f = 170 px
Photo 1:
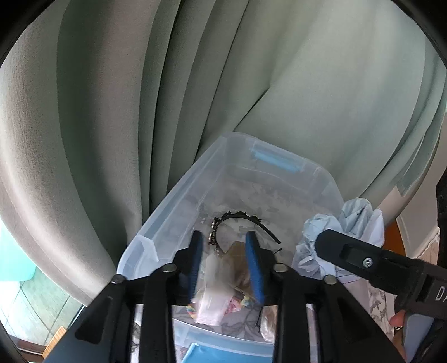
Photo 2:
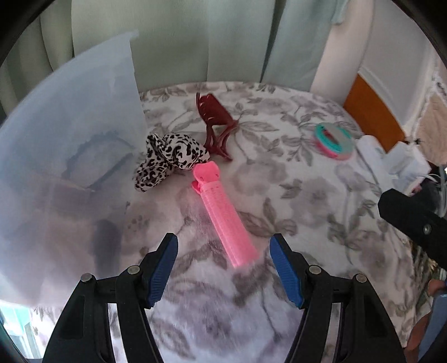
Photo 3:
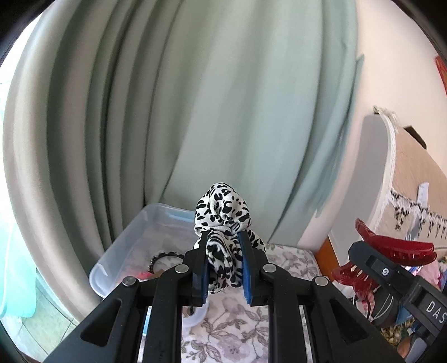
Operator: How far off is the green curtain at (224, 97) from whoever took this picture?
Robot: approximately 35.5 cm
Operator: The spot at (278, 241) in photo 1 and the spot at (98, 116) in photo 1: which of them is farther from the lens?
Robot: the spot at (278, 241) in photo 1
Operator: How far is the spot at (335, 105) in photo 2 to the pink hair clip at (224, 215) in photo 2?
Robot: approximately 36.1 cm
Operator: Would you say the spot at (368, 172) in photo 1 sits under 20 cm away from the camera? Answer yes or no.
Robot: no
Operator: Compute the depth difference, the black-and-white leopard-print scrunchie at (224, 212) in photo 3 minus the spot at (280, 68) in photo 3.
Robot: approximately -20.7 cm
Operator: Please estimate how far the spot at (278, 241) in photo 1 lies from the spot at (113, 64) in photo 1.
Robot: approximately 37.3 cm
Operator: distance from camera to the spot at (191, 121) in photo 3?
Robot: approximately 38.7 cm
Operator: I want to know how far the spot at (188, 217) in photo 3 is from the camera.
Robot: approximately 44.8 cm
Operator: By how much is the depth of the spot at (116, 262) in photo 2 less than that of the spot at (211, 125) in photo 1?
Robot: 23.1 cm
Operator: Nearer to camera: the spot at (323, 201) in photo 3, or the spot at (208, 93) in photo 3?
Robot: the spot at (208, 93) in photo 3
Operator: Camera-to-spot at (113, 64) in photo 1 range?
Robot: approximately 8.8 cm
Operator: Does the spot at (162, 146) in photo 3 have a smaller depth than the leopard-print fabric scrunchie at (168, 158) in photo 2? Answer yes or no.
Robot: no
